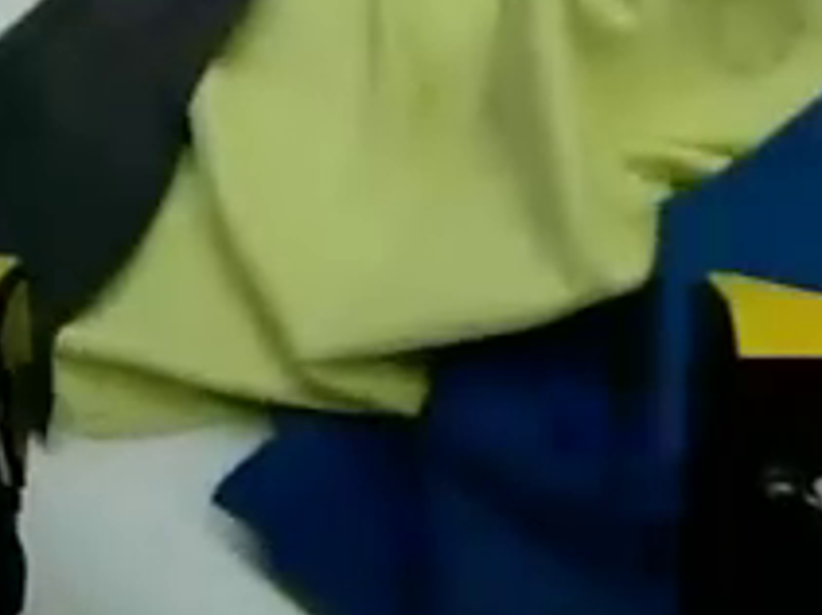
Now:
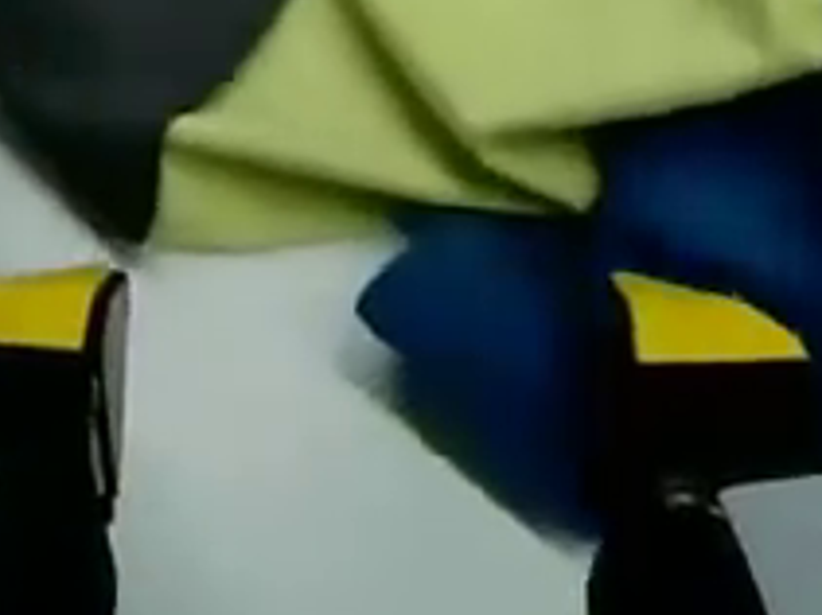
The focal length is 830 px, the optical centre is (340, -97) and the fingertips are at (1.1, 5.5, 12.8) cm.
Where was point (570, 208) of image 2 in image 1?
[404, 414]
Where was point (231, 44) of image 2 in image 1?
[109, 255]
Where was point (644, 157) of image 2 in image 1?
[468, 372]
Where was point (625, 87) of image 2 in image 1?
[443, 314]
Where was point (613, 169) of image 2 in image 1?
[441, 382]
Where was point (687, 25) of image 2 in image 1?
[509, 244]
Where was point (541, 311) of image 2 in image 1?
[381, 501]
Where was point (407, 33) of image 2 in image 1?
[258, 253]
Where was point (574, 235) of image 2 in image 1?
[407, 440]
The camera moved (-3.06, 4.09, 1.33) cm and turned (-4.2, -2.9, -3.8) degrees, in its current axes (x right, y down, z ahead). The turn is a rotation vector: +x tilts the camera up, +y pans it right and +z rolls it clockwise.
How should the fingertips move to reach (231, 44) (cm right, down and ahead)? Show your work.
In image 1: (109, 255)
Lens distortion: too large to triangulate
Depth by eye ~ 20.3 cm
Right of the camera = (x - centre x) * depth / focal length = (231 - 340) * 20.3 / 830 = -2.7 cm
Down from the camera = (y - centre y) * depth / focal length = (44 - (-97)) * 20.3 / 830 = 3.4 cm
From the fingertips = (right, down, depth) - fingertips = (-2.7, 3.4, 20.3) - (1.1, 5.5, 12.8) = (-3.8, -2.1, 7.5) cm
Between the fingers? no
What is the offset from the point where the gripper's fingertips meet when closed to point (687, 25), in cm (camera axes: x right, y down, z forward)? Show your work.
In image 1: (509, 244)
Lens distortion: too large to triangulate
Depth by eye ~ 15.7 cm
Right of the camera ~ 7.0 cm
Down from the camera ~ 2.5 cm
From the fingertips = (right, down, depth) - fingertips = (7.0, 2.5, 15.7) - (1.1, 5.5, 12.8) = (5.9, -3.0, 2.9) cm
Between the fingers? no
